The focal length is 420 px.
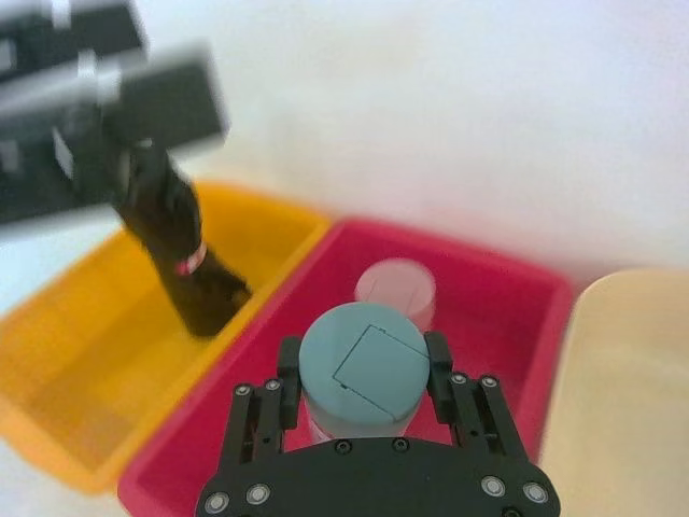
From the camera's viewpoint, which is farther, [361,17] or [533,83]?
[361,17]

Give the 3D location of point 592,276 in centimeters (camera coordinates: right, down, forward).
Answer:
(17.6, 1.3, 30.0)

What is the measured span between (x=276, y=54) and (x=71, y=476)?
11.46 inches

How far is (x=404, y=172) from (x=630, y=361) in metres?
0.210

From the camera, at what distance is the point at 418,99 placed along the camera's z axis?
272 millimetres

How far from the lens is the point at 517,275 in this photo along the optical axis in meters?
0.288

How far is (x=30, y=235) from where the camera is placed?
51.7cm

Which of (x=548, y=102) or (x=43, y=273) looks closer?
(x=548, y=102)

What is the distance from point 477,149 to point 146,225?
21.8 centimetres

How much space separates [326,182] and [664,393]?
0.292 m

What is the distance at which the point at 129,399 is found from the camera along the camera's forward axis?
1.092 ft

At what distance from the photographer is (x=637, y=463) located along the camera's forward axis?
25.5 cm

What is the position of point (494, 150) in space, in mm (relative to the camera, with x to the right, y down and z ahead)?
(95, -69, 270)

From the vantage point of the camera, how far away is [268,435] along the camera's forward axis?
0.131m

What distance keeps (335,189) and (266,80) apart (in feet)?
0.335

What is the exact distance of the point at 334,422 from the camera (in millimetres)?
151

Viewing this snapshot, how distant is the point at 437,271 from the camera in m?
0.326

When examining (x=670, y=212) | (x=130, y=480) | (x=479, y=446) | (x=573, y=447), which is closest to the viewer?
(x=479, y=446)

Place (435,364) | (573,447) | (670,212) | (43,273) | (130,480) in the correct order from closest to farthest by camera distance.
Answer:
(435,364) → (130,480) → (670,212) → (573,447) → (43,273)

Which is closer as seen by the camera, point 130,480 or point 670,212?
point 130,480

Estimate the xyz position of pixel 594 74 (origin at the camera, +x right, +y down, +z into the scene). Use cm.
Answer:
(12.6, -9.3, 21.3)

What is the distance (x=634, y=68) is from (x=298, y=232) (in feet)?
0.849

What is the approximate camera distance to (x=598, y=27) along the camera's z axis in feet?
0.649
